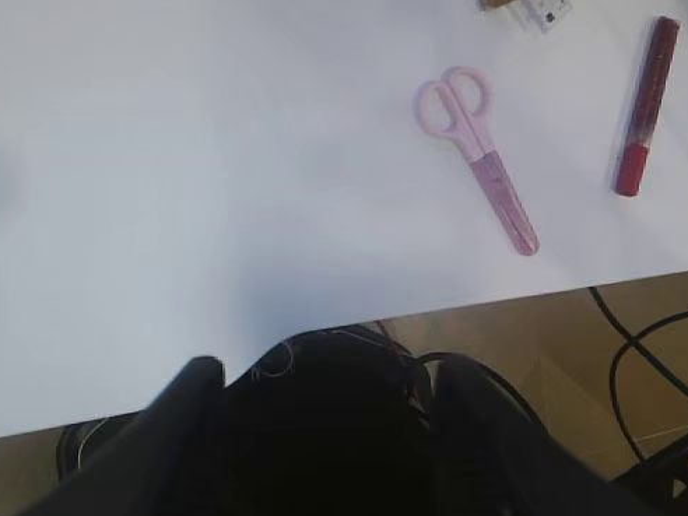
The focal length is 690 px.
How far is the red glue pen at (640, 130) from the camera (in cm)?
48.9
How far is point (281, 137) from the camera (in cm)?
37.7
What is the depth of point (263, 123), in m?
0.374
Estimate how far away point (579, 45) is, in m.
0.453
